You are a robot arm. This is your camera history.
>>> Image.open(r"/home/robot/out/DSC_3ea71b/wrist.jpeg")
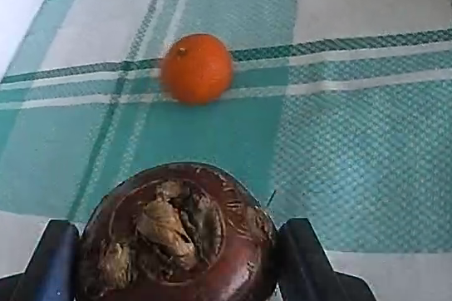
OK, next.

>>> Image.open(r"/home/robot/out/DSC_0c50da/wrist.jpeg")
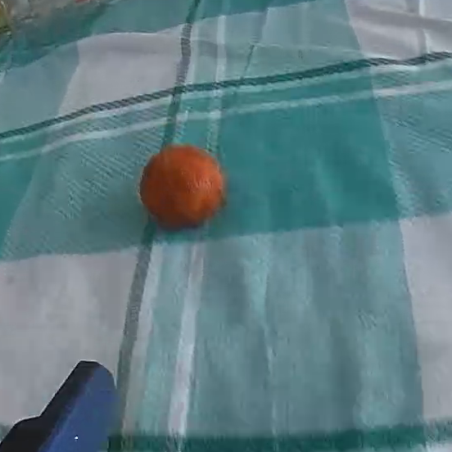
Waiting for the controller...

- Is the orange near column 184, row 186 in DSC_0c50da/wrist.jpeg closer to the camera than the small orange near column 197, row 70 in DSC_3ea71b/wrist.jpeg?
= yep
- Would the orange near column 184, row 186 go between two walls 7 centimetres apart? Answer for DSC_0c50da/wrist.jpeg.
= yep
